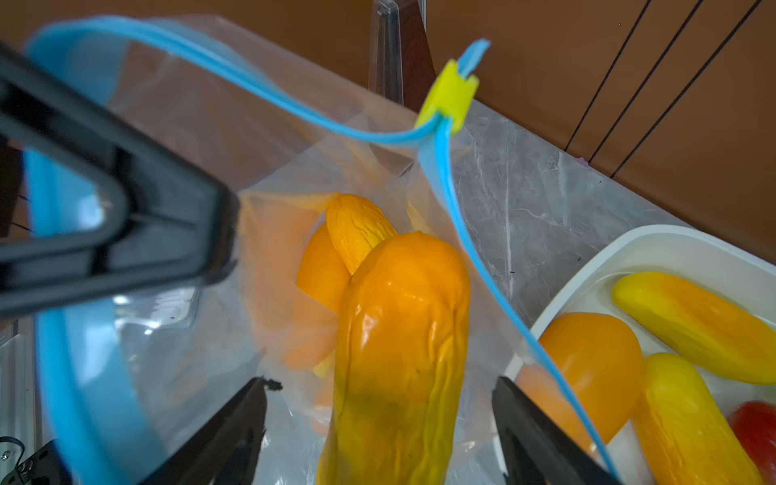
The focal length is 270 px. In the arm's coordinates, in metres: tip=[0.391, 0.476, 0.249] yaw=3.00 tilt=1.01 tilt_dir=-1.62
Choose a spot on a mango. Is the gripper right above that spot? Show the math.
Mango: at (658, 297)
Going straight down, the gripper lands at: (382, 392)
Gap right in the picture: about 0.241 m
Gap up in the picture: about 0.085 m
Picture right, in the arm's axes = (cos(yaw), sin(yaw)) = (cos(3.00), sin(3.00)) = (-0.990, 0.141)
Picture up, in the arm's axes = (-sin(yaw), cos(yaw)) = (-0.141, -0.990)
Move = gap right * picture right + gap up * picture up = 0.241 * (-0.990, 0.141) + 0.085 * (-0.141, -0.990) = (-0.251, -0.050) m
New position = tip + move = (0.391, 0.476) + (-0.251, -0.050) = (0.140, 0.426) m
Length of the move = sqrt((-0.251)^2 + (-0.050)^2) = 0.256 m
Lined up (within 0.02 m)? 0.256 >= 0.02, so no
